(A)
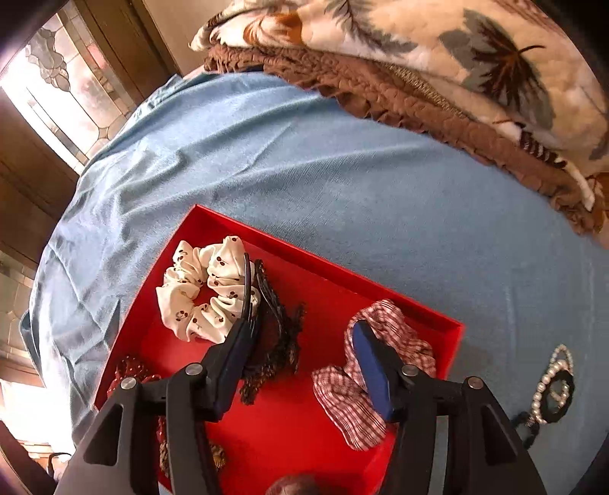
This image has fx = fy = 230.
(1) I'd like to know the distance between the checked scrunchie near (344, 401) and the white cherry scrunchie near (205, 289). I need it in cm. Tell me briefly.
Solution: Around 13.1 centimetres.
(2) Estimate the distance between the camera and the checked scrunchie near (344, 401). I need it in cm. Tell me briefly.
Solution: The checked scrunchie near (344, 401) sits about 12.1 centimetres away.
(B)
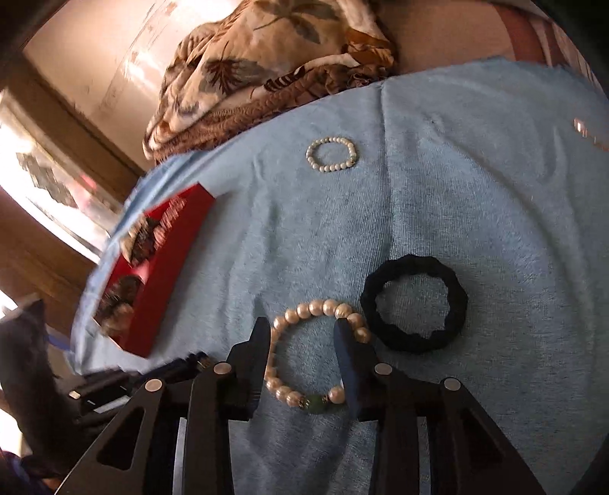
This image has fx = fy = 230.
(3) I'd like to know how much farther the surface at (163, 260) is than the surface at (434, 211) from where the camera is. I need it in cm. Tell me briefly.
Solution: It's 10.8 centimetres deeper.
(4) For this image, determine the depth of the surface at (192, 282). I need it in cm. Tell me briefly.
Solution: It's roughly 23.1 centimetres from the lens.
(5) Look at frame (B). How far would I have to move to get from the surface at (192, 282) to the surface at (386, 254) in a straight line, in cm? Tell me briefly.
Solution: 19.5 centimetres
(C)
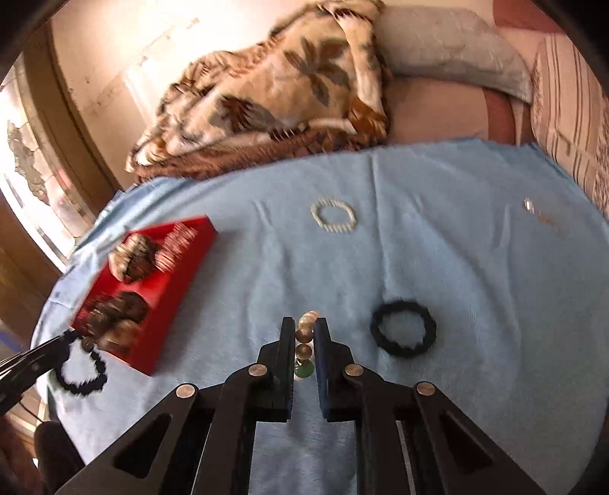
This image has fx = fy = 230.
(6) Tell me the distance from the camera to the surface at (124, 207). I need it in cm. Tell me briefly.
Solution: About 57.6 centimetres from the camera.
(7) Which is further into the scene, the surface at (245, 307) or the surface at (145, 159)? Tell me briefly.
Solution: The surface at (145, 159), by depth.
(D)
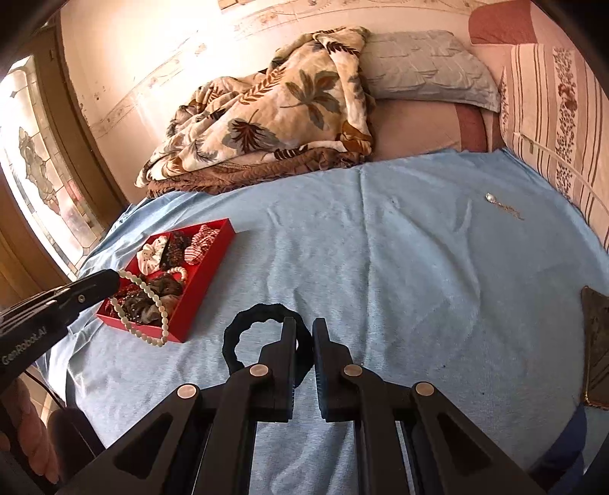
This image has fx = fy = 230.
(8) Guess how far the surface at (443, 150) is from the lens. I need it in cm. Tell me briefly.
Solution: About 46.8 centimetres from the camera.
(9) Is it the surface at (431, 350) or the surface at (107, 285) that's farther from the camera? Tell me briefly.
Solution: I think the surface at (431, 350).
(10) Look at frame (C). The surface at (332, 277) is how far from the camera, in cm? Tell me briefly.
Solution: Close to 23.6 centimetres.
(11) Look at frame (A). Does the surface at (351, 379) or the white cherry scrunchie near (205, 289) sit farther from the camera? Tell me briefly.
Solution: It would be the white cherry scrunchie near (205, 289).
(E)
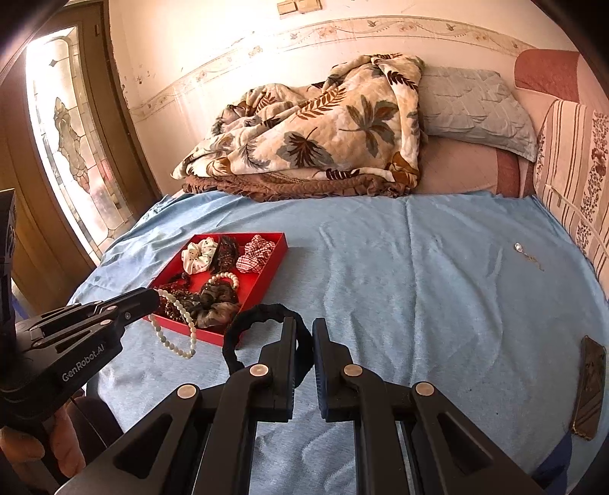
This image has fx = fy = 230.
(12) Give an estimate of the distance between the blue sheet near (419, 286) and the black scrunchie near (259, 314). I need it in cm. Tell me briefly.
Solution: It's about 27.5 centimetres.
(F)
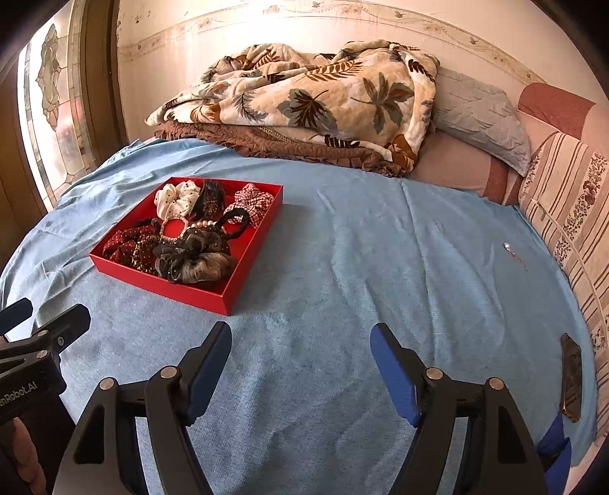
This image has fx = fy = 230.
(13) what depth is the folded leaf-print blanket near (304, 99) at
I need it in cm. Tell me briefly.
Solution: 44.6 centimetres or so.
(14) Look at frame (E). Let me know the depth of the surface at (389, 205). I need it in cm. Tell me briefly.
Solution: Its depth is about 51.1 centimetres.
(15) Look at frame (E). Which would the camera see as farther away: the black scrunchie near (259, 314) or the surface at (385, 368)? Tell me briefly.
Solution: My answer is the surface at (385, 368).
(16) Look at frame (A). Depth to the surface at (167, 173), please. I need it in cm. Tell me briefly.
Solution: It's about 26.4 centimetres away.
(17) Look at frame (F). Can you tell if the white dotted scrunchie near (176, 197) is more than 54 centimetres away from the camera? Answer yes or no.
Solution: no
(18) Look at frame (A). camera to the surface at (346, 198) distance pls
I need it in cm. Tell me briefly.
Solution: Around 20.9 centimetres.
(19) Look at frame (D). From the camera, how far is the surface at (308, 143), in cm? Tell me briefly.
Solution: 52.0 centimetres from the camera.
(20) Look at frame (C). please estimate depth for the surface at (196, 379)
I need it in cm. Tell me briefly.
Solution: That's 19.0 centimetres.
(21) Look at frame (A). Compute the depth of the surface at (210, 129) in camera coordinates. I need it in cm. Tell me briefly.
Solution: 28.1 centimetres.
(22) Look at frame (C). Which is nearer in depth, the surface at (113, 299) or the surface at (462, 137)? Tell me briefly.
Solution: That would be the surface at (113, 299).
